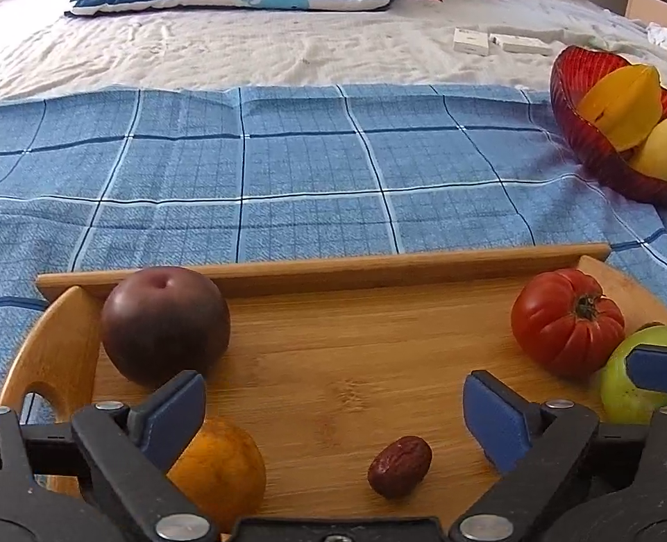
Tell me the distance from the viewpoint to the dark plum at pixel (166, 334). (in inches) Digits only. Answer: 8.9
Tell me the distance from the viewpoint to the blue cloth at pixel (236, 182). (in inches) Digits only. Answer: 15.5
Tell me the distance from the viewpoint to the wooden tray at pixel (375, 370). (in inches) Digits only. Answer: 10.4
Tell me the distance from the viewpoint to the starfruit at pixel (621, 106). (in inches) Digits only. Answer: 17.6
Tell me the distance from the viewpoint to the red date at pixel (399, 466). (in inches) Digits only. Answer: 8.0
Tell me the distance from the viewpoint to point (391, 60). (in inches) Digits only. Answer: 27.5
